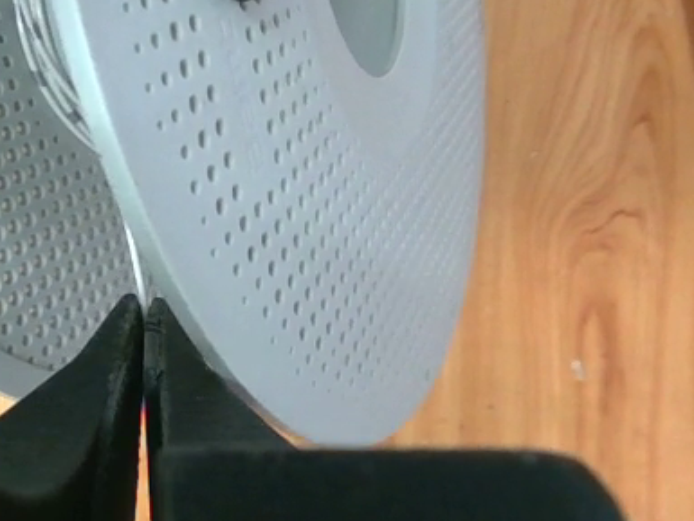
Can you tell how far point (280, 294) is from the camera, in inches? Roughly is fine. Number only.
5
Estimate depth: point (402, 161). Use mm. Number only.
172
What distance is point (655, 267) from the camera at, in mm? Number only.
371
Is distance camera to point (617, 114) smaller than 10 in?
no
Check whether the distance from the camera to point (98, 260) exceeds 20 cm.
no
